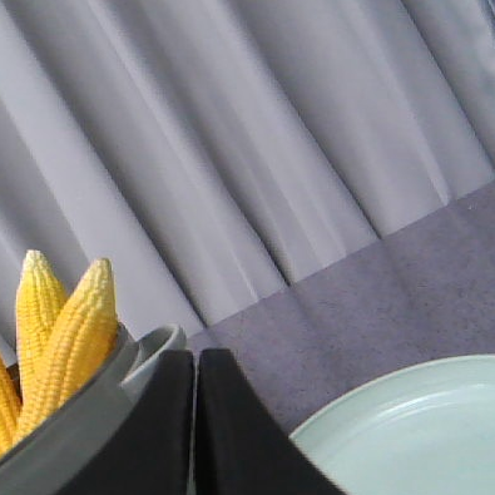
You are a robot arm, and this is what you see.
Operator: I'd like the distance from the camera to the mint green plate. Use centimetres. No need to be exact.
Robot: That's 33cm.
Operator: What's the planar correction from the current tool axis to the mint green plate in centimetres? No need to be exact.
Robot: Approximately 14cm to the right and 15cm down.
